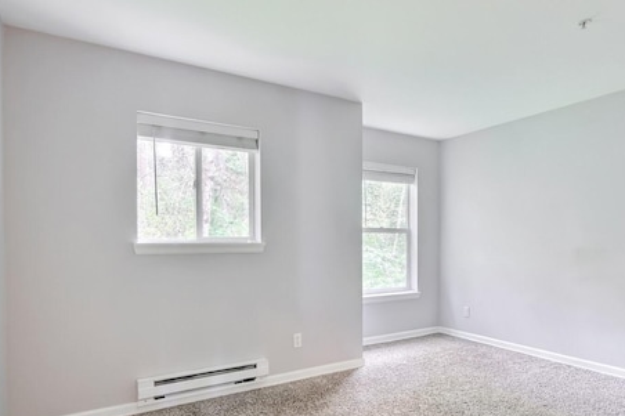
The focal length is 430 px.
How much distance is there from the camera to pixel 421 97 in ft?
12.1

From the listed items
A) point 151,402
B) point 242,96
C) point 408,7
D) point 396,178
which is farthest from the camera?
point 396,178

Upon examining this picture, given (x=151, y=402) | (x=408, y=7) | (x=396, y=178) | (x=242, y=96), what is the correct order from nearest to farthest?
(x=408, y=7), (x=151, y=402), (x=242, y=96), (x=396, y=178)

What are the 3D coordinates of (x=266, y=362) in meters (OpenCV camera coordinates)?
(-0.35, 1.20, 3.28)

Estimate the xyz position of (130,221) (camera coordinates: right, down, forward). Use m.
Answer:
(-1.17, 0.10, 2.90)

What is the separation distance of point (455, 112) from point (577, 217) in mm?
1481

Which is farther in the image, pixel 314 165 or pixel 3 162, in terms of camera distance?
pixel 314 165

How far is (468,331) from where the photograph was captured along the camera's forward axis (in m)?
4.73

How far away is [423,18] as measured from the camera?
242cm

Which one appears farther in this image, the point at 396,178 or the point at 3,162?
the point at 396,178

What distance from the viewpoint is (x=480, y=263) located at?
463 centimetres

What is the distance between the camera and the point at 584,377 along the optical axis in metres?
3.28

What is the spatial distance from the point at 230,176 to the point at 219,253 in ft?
1.97

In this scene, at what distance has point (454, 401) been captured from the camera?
2.86 metres

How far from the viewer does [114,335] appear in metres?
2.80

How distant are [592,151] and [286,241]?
2768 mm

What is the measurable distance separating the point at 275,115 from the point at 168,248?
1322mm

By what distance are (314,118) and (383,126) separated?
1303 millimetres

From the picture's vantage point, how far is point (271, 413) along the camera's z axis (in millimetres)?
2740

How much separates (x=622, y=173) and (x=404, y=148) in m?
2.22

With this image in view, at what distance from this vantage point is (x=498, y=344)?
434 centimetres

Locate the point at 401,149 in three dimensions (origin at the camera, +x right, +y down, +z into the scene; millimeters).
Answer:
(1044, -662, 4952)

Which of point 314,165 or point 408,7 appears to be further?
point 314,165
